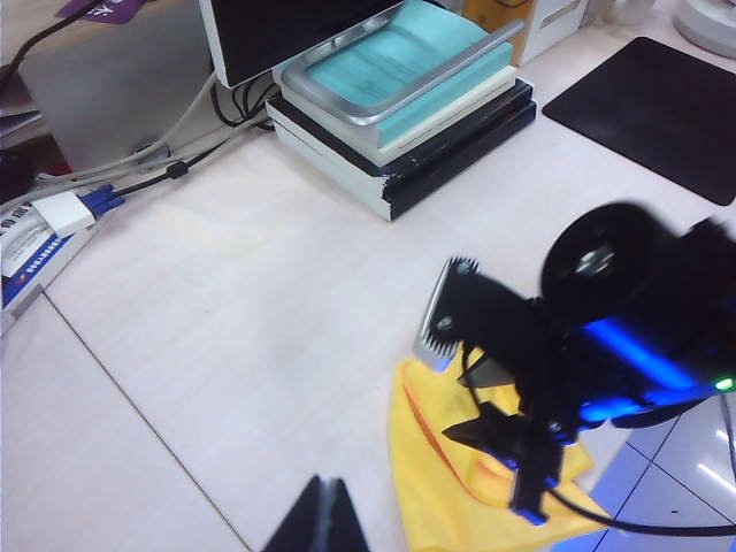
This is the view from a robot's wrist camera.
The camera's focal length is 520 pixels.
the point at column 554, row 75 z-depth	32.0 in
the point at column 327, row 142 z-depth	24.2 in
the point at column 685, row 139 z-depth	28.3 in
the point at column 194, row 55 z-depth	23.8 in
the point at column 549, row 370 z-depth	11.8 in
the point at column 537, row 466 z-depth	11.8 in
